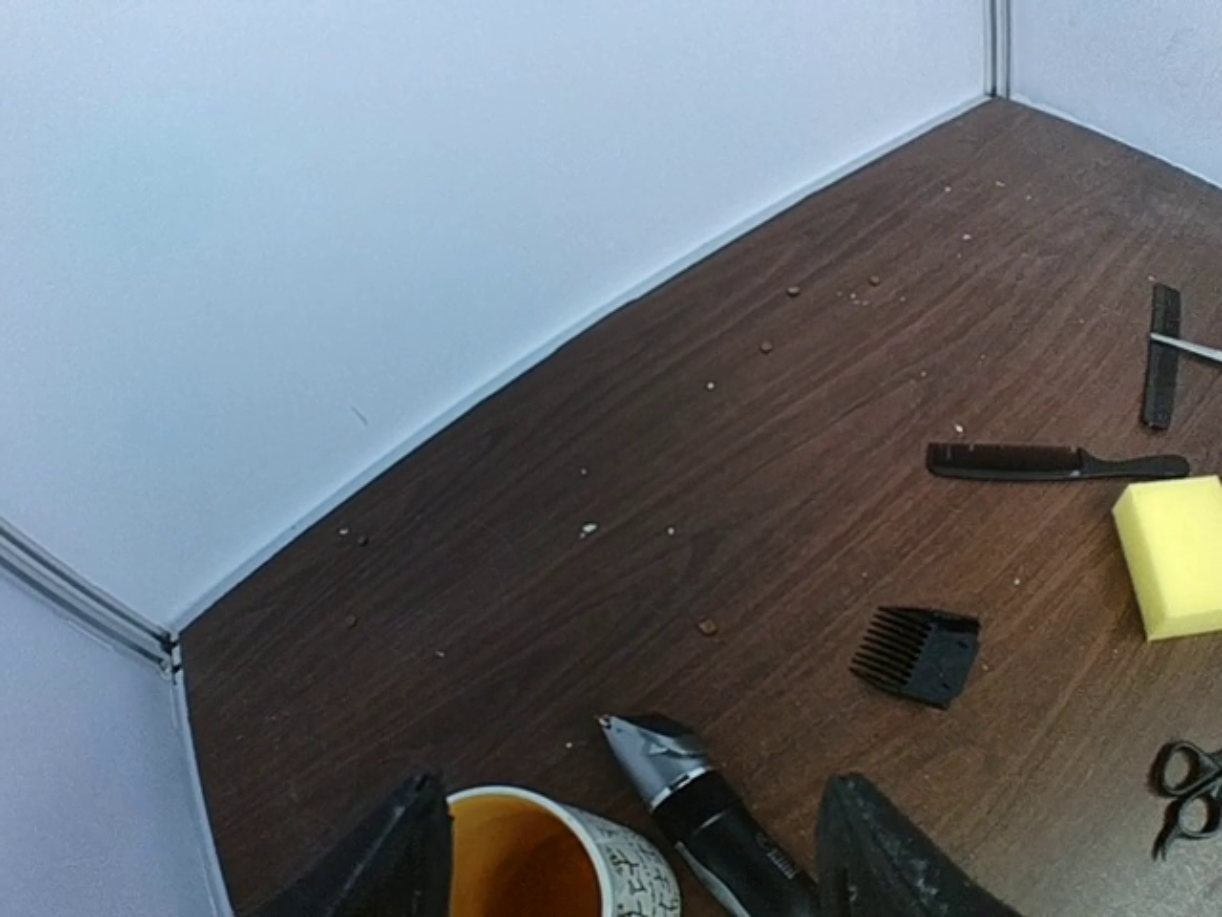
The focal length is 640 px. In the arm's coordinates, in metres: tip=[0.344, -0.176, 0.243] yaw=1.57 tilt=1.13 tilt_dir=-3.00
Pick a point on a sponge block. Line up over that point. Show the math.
Sponge block: at (1169, 520)
Spot straight below the gripper: (763, 877)
Gap right in the image ≈ 0.249 m
Gap up in the image ≈ 0.136 m
Image right, in the arm's axes = (cos(yaw), sin(yaw)) = (cos(1.57), sin(1.57)) = (0.001, 1.000)
Image up, in the arm's axes = (-sin(yaw), cos(yaw)) = (-1.000, 0.001)
Move = gap right × image right + gap up × image up = 0.249 × (0.001, 1.000) + 0.136 × (-1.000, 0.001) = (-0.136, 0.249) m
Goal = tip + move = (0.344, -0.176) + (-0.136, 0.249) = (0.208, 0.073) m
Length of the move = √((-0.136)² + 0.249²) = 0.284 m
Lined up before the move (within 0.02 m)? 0.284 ≥ 0.02, so no
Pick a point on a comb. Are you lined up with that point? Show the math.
Comb: at (919, 650)
Spot straight below the gripper: (763, 877)
Gap right in the image ≈ 0.088 m
Gap up in the image ≈ 0.107 m
Image right, in the arm's axes = (cos(yaw), sin(yaw)) = (cos(1.57), sin(1.57)) = (0.001, 1.000)
Image up, in the arm's axes = (-sin(yaw), cos(yaw)) = (-1.000, 0.001)
Move = gap right × image right + gap up × image up = 0.088 × (0.001, 1.000) + 0.107 × (-1.000, 0.001) = (-0.107, 0.088) m
Goal = tip + move = (0.344, -0.176) + (-0.107, 0.088) = (0.237, -0.088) m
Length of the move = √((-0.107)² + 0.088²) = 0.139 m
Lined up (within 0.02 m)? 0.139 ≥ 0.02, so no
